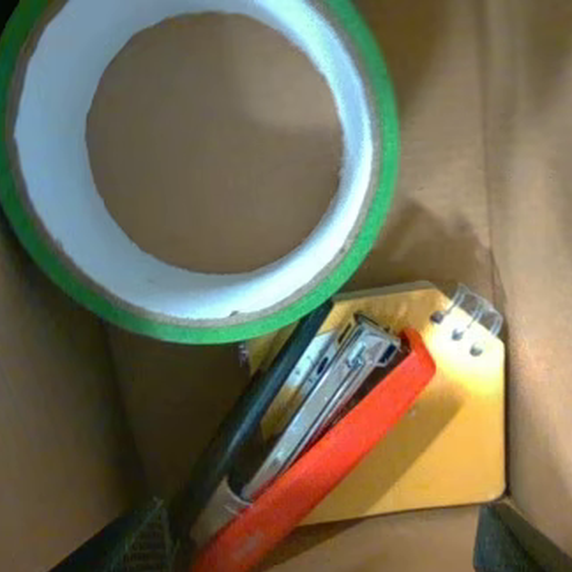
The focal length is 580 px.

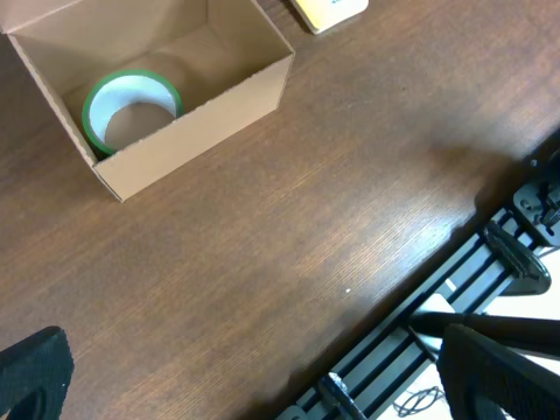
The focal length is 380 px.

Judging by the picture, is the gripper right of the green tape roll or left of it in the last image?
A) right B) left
A)
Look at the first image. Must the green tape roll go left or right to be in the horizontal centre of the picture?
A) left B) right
B)
